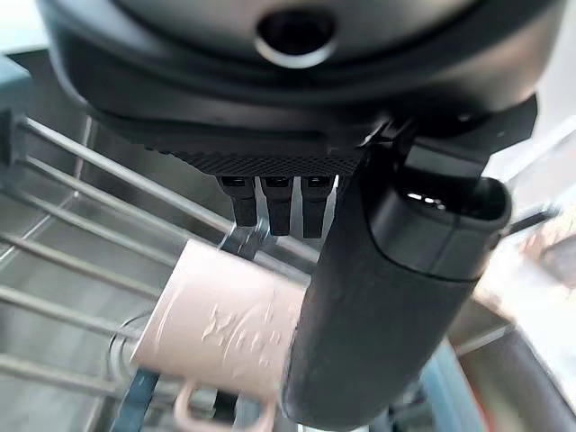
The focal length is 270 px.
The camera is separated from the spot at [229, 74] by 43 millimetres.
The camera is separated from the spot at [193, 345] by 157 millimetres.
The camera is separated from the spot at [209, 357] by 161 millimetres.
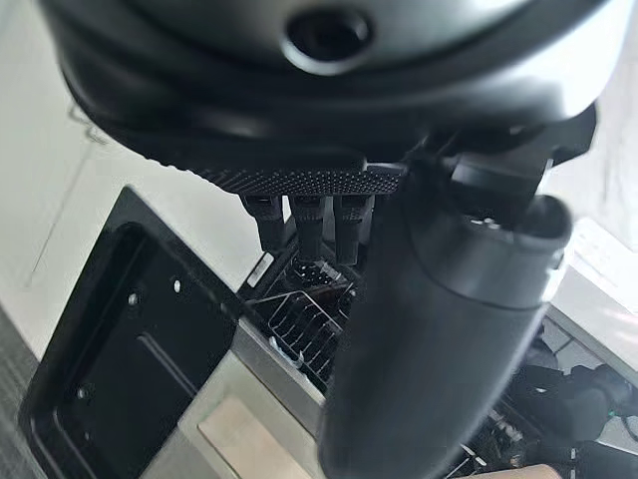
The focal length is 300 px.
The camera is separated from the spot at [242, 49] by 43 millimetres.
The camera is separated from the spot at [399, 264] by 66 millimetres.
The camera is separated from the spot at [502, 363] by 69 millimetres.
